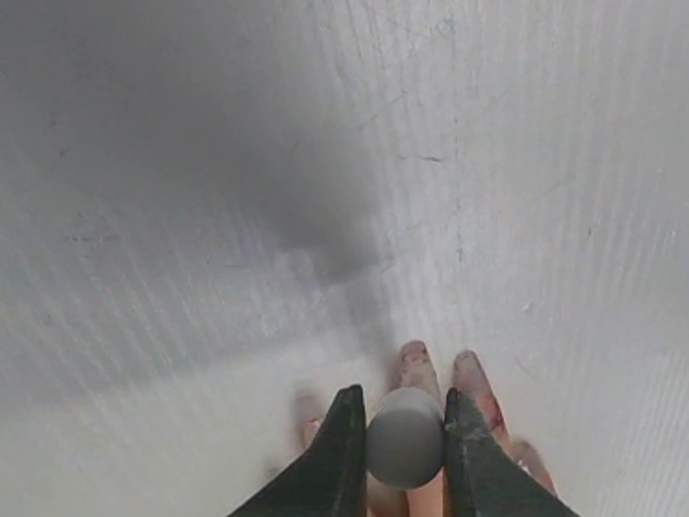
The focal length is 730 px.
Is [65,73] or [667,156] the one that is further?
[667,156]

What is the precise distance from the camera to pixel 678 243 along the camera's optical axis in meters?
0.179

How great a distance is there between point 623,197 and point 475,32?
0.193 ft

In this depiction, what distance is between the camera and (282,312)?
16.4 cm

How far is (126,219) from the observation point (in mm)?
140

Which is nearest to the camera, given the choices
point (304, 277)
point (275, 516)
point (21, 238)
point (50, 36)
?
point (275, 516)

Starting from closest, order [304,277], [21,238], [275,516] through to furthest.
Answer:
[275,516] < [21,238] < [304,277]

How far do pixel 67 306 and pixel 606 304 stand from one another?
130mm

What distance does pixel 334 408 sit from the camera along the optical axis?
130 millimetres

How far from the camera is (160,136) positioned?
132mm

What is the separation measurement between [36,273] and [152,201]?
2.7cm

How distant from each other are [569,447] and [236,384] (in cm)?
11.8

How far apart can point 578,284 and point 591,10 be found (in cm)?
7.1

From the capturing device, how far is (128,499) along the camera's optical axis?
19.3 cm

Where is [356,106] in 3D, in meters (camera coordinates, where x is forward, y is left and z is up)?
(0.136, -0.002, 0.028)

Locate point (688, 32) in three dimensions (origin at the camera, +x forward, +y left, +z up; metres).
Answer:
(0.141, -0.068, 0.045)

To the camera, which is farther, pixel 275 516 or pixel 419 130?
pixel 419 130

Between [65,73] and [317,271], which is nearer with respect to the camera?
[65,73]

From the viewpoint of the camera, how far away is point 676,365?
0.703 feet

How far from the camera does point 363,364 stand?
18.0 cm

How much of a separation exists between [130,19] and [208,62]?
1.3cm

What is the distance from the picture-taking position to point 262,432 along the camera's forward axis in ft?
0.618

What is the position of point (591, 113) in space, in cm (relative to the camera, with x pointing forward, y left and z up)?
(14.8, -5.1, 3.0)
